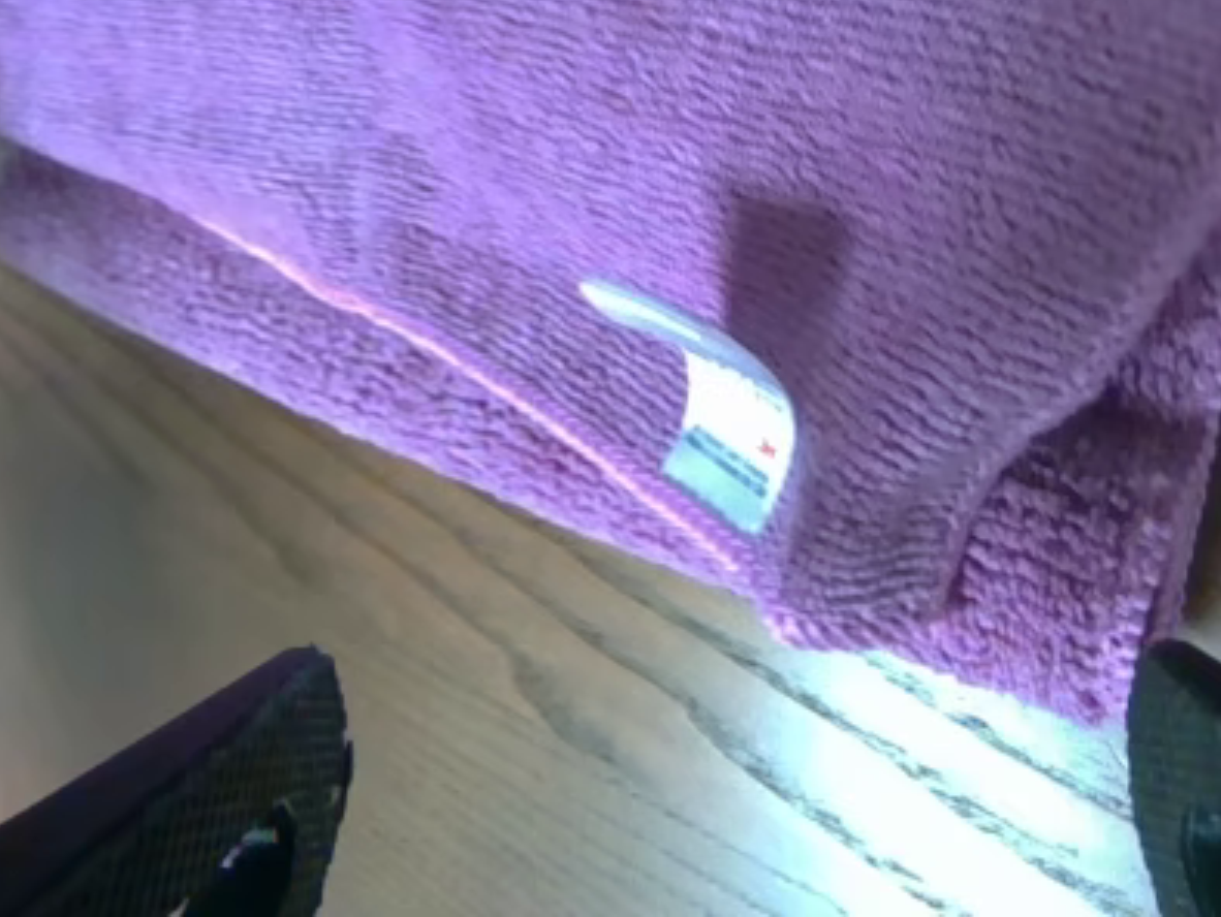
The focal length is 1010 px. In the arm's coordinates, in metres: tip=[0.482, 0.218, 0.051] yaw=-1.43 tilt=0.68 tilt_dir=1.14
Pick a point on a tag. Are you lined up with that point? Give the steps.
Tag: pixel (726, 463)
Spot straight below the gripper: (836, 650)
Error right in the image ~ -0.020 m
Error up in the image ~ 0.018 m
Image right, in the arm's axes = (cos(yaw), sin(yaw)) = (cos(-1.43), sin(-1.43)) = (0.140, -0.990)
Image up, in the arm's axes = (-sin(yaw), cos(yaw)) = (0.990, 0.140)
Move = error right * image right + error up * image up = -0.020 * (0.140, -0.990) + 0.018 * (0.990, 0.140) = (0.015, 0.022) m
Target = tip + move = (0.482, 0.218) + (0.015, 0.022) = (0.497, 0.240) m
Length of the move = sqrt(0.015**2 + 0.022**2) = 0.027 m
Lined up (within 0.02 m)? 0.027 >= 0.02, so no
